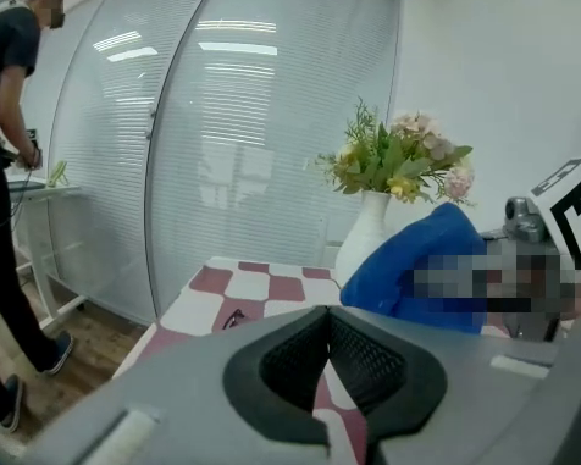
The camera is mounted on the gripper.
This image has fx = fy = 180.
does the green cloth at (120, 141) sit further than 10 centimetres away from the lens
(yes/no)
No green cloth visible.
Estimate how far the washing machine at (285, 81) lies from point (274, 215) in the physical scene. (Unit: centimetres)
Not in frame.
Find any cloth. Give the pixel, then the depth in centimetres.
(420, 264), 12.8 centimetres
